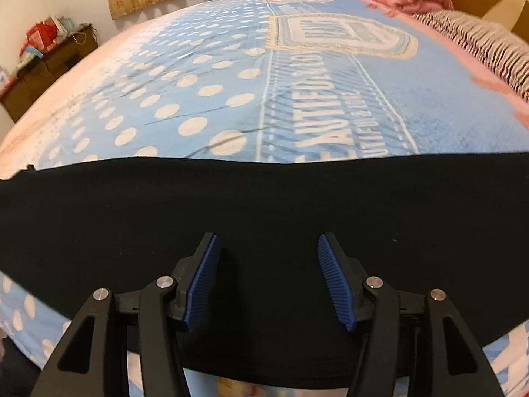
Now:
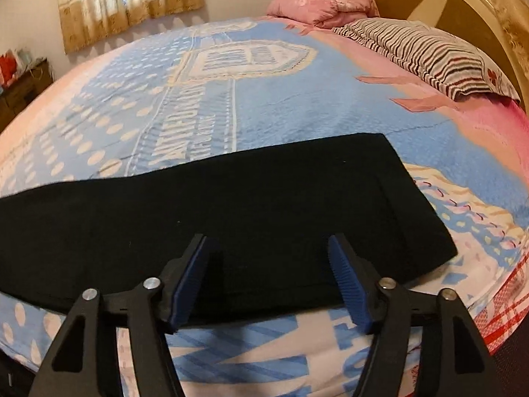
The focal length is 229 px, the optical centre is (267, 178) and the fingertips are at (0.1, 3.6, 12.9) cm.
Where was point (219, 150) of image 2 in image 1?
[394, 141]
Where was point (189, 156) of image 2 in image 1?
[359, 142]
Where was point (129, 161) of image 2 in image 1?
[258, 137]
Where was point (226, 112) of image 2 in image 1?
[372, 92]
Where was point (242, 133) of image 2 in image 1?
[410, 123]
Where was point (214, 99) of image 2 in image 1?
[344, 73]
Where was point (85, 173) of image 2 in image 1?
[181, 147]
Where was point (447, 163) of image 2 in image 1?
out of view
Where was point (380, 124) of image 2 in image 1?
[518, 141]
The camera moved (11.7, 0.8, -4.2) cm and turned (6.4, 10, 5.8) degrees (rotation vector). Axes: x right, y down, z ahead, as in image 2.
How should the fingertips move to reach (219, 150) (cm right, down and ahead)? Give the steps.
Same point in image 1: (394, 141)
Lens distortion: too large to triangulate
Depth by eye ≈ 21.8 cm
Right of the camera ≈ -4.7 cm
Down from the camera ≈ -2.8 cm
From the fingertips = (right, down, depth) − fingertips = (-4.7, -2.8, 21.8) − (0.1, 3.6, 12.9) = (-4.8, -6.4, 8.9) cm
Between the fingers? no
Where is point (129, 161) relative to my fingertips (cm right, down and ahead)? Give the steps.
Same point in image 1: (258, 137)
Lens distortion: too large to triangulate
Depth by eye ≈ 22.9 cm
Right of the camera ≈ -16.0 cm
Down from the camera ≈ -1.9 cm
From the fingertips = (right, down, depth) − fingertips = (-16.0, -1.9, 22.9) − (0.1, 3.6, 12.9) = (-16.1, -5.5, 10.0) cm
Between the fingers? no
